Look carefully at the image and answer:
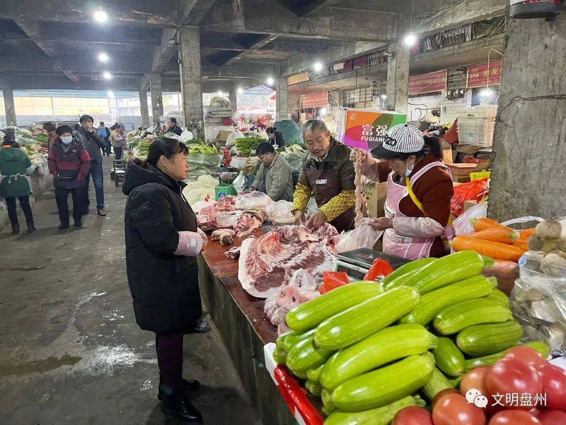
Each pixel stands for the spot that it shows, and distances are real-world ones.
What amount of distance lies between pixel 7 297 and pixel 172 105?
1614 inches

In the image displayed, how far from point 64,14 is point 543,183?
407 inches

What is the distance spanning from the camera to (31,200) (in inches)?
413

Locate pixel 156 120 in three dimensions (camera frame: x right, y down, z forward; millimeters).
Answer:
(-5863, -4236, 18172)

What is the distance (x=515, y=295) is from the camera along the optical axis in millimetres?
1573

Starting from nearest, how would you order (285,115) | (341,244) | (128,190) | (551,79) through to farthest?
1. (551,79)
2. (128,190)
3. (341,244)
4. (285,115)

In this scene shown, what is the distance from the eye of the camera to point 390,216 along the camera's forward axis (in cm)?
304

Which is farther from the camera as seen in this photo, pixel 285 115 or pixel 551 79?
pixel 285 115

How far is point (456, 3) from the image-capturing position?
8.93 metres

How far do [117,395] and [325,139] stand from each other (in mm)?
2865

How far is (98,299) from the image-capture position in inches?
197

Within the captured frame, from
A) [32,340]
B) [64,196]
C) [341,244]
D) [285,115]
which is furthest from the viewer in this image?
[285,115]

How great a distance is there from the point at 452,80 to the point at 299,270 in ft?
47.3

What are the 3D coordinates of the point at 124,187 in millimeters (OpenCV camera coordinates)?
(-1073, -168, 2654)

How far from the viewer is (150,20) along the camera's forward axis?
31.6 ft

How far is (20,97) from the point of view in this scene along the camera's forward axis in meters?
38.7

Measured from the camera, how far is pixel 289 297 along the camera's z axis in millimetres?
2277

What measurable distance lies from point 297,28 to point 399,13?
10.2 feet

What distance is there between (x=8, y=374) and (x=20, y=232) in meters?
5.55

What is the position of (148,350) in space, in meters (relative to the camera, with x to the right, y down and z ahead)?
(-1.33, 1.36, 3.88)

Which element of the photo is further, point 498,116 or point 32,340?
point 32,340

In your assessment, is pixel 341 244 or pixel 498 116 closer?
pixel 498 116

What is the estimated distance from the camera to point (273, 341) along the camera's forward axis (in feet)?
7.02
